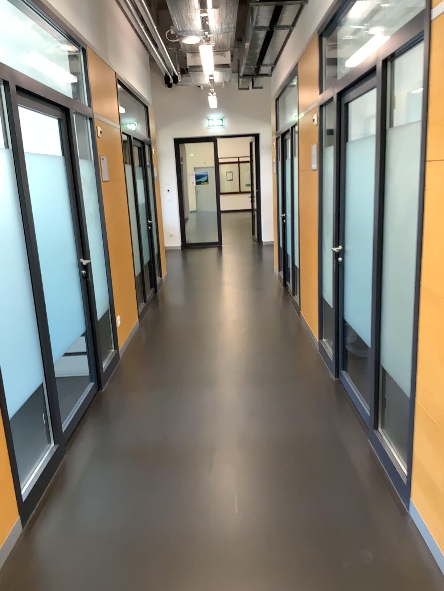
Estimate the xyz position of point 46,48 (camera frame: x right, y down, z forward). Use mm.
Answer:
(-1533, -2113, 4328)

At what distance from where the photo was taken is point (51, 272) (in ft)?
10.3

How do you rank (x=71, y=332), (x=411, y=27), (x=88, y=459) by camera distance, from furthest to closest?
(x=71, y=332)
(x=88, y=459)
(x=411, y=27)

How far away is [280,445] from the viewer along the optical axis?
9.43 ft

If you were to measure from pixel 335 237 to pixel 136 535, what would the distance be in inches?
92.7

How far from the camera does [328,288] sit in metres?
3.79

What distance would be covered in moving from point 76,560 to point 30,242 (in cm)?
150

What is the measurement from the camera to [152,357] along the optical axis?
4418 millimetres

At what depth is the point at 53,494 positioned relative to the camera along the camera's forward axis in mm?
2539

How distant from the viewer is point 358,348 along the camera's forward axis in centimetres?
313

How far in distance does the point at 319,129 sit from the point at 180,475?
2837 mm

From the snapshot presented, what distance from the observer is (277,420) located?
3170mm

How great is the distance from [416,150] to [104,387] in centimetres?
282

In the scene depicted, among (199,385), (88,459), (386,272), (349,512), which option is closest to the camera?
(349,512)

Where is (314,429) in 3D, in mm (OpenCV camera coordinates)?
(575, 865, 3035)

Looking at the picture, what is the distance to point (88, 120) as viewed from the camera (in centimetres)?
390

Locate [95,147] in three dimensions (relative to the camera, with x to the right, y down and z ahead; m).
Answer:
(-1.03, -1.15, 4.02)

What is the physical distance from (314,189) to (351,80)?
1459mm

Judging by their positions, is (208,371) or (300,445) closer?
(300,445)

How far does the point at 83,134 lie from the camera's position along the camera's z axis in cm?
387

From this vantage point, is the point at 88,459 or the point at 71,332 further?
the point at 71,332

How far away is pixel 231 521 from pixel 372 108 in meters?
2.14
